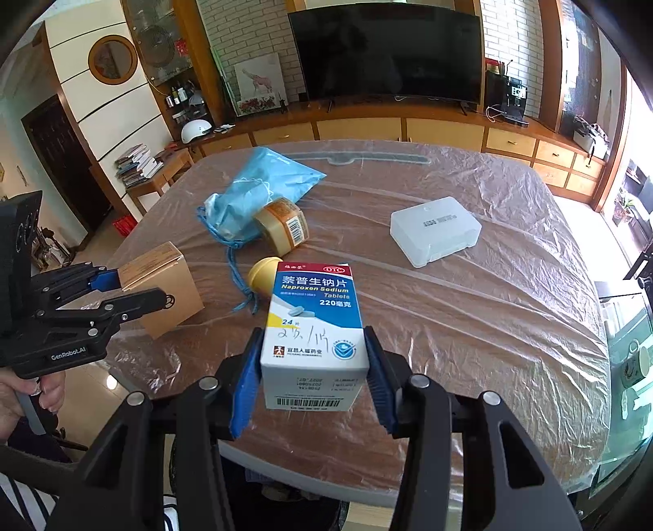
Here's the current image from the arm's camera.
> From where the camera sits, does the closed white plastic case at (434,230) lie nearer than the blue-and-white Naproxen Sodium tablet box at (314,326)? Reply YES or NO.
NO
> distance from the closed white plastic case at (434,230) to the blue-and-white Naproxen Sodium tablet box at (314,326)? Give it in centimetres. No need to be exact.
15 cm
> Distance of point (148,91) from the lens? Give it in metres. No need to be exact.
1.35 m
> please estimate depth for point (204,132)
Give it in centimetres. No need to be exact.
161 cm
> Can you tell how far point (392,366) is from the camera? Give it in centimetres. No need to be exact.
8 cm
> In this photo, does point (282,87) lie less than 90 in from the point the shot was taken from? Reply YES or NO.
YES
